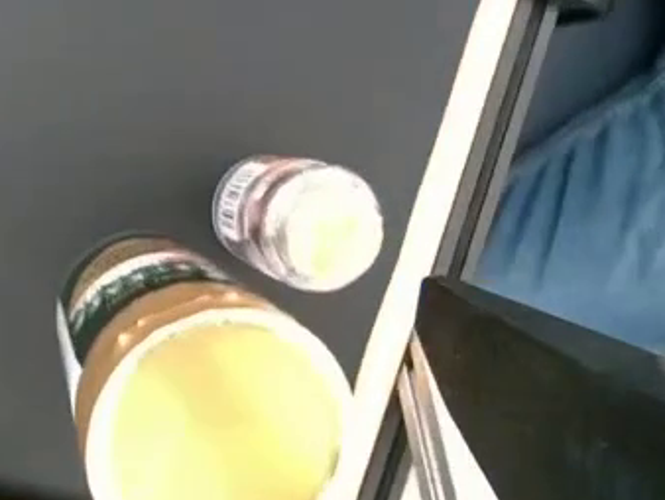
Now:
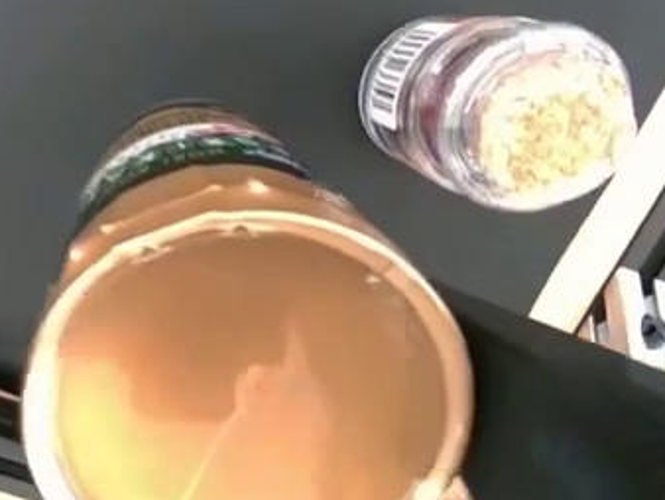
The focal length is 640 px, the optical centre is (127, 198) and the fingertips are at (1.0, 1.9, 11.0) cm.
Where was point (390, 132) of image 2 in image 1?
[235, 243]
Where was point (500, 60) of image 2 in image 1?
[295, 191]
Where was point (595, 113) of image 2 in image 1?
[357, 225]
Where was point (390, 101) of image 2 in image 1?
[232, 221]
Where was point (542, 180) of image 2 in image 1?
[331, 270]
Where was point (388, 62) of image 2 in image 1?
[228, 193]
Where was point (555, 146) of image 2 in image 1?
[336, 249]
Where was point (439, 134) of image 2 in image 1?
[264, 242]
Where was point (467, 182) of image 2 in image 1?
[286, 274]
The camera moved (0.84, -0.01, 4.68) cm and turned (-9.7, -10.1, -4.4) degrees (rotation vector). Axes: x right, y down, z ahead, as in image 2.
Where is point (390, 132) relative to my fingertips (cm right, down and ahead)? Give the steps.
Same point in image 1: (235, 243)
Lens distortion: small
With the camera's turn undone = (235, 243) rotated by (9.7, 10.1, 4.4) degrees = (356, 147)
Parallax in x = 356 − 390 = -34 px
Pixels from centre = 356 − 127 = 229 px
Depth = (focal length × move right − pixels from centre × move ahead) / parallax = (640 × 0.84 − 229 × 4.68) / (-34) = (537.6 − 1071.72) / (-34) = -534.12 / (-34) = 15.7 cm
Right of the camera = (x − centre x) × depth / focal length = (390 − 127) × 15.7 / 640 = 6.5 cm
Down from the camera = (y − centre y) × depth / focal length = (132 − 198) × 15.7 / 640 = -1.6 cm
From the fingertips = (right, down, depth) − fingertips = (6.5, -1.6, 15.7) − (1.0, 1.9, 11.0) = (5.5, -3.5, 4.7) cm
Between the fingers? no
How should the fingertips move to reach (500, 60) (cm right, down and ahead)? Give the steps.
Same point in image 1: (295, 191)
Lens distortion: small
With the camera's turn undone = (295, 191) rotated by (9.7, 10.1, 4.4) degrees = (431, 96)
Parallax in x = 431 − 500 = -69 px
Pixels from centre = 431 − 127 = 304 px
Depth = (focal length × move right − pixels from centre × move ahead) / parallax = (640 × 0.84 − 304 × 4.68) / (-69) = (537.6 − 1422.72) / (-69) = -885.12 / (-69) = 12.8 cm
Right of the camera = (x − centre x) × depth / focal length = (500 − 127) × 12.8 / 640 = 7.5 cm
Down from the camera = (y − centre y) × depth / focal length = (60 − 198) × 12.8 / 640 = -2.8 cm
From the fingertips = (right, down, depth) − fingertips = (7.5, -2.8, 12.8) − (1.0, 1.9, 11.0) = (6.5, -4.7, 1.8) cm
Between the fingers? no
